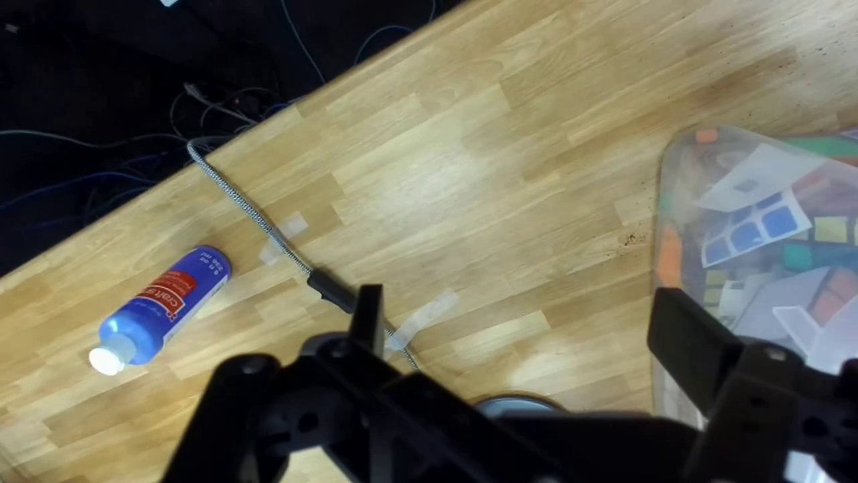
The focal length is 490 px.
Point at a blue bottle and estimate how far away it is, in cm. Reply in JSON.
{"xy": [135, 333], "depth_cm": 41.0}
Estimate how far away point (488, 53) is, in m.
0.409
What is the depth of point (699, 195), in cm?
35.8
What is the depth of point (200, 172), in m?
0.490
